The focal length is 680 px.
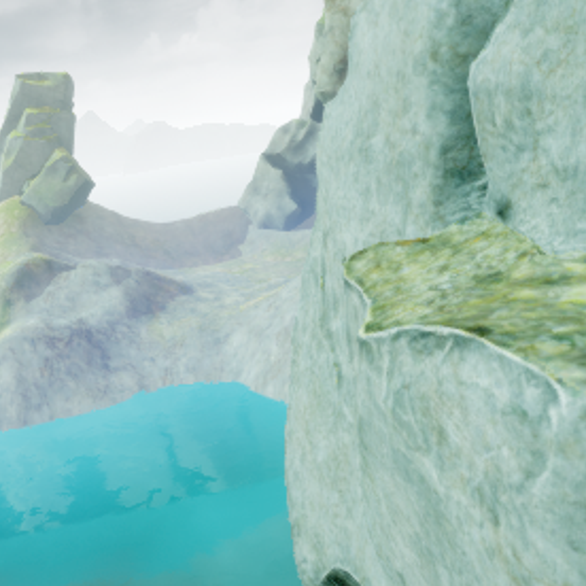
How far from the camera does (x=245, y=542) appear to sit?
112ft

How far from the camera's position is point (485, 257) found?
1.46 metres

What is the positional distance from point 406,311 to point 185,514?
36.9 metres

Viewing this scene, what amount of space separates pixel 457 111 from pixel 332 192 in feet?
3.17

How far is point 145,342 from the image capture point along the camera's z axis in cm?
4873

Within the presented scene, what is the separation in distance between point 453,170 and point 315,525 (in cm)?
138

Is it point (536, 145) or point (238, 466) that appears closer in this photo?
point (536, 145)

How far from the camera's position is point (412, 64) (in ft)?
6.13

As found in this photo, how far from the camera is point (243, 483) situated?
38.5m

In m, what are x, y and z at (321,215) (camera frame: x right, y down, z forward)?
(0.11, -0.34, 2.93)

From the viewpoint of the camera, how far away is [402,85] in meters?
1.95

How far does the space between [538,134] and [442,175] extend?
16.4 inches

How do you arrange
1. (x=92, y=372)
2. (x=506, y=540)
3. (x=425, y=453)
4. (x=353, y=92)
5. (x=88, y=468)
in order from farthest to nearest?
(x=92, y=372)
(x=88, y=468)
(x=353, y=92)
(x=425, y=453)
(x=506, y=540)

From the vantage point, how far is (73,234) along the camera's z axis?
67.0 metres

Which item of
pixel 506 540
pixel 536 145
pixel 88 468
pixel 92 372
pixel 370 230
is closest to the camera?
pixel 506 540

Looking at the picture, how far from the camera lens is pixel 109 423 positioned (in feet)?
140

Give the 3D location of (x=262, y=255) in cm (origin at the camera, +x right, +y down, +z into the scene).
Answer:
(-339, -408, 6954)

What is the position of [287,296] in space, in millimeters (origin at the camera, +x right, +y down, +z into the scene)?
(-653, -130, 47098)

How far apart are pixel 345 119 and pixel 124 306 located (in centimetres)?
5008

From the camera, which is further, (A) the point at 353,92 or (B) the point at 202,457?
(B) the point at 202,457

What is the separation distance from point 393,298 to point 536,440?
565mm

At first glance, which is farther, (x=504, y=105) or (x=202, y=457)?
(x=202, y=457)

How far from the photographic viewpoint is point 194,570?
34270 millimetres
